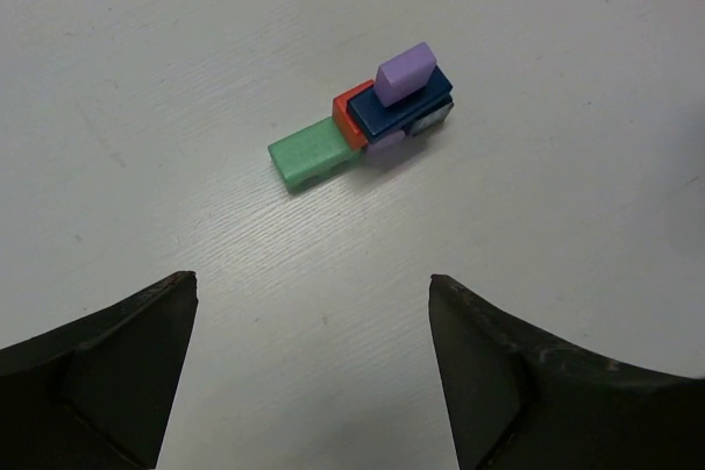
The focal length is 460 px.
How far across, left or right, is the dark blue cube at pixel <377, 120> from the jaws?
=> For the dark blue cube at pixel <377, 120>: 3.5 cm to the right.
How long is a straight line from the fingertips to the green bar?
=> 18.4 cm in a straight line.
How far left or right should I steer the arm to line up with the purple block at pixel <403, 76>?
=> Roughly 4.6 cm to the right.
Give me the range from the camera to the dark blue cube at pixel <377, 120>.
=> That's 27.4 cm.
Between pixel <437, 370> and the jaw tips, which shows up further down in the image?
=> In the image, pixel <437, 370> appears further down.
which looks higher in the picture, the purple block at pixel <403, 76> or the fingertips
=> In the picture, the purple block at pixel <403, 76> appears higher than the fingertips.
